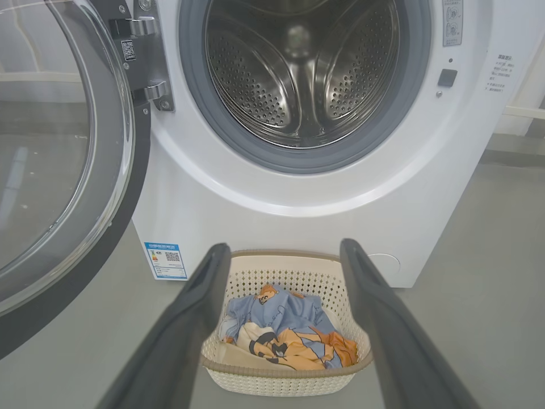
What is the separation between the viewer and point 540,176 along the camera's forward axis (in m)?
1.083

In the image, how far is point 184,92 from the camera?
15.22 inches

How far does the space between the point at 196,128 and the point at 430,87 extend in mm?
334

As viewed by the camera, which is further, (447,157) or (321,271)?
(321,271)

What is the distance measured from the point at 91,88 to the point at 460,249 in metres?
0.842

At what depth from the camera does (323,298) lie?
565 mm

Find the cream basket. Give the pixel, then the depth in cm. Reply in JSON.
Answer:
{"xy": [293, 386], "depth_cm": 39.2}

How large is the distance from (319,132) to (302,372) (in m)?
0.339

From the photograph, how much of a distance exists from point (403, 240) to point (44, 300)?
52.8 cm

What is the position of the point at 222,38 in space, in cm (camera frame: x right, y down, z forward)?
(-6.7, -22.3, 37.8)

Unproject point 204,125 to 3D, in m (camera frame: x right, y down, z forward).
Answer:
(-0.098, -0.114, 0.415)

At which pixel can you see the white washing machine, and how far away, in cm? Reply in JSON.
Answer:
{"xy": [281, 193], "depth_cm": 48.2}

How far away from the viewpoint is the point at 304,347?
433 millimetres

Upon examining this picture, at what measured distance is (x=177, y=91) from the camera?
0.386m

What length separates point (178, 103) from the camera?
39.6 centimetres

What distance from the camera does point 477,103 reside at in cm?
36.0

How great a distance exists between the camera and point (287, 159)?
0.449 metres

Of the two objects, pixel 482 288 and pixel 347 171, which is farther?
pixel 482 288
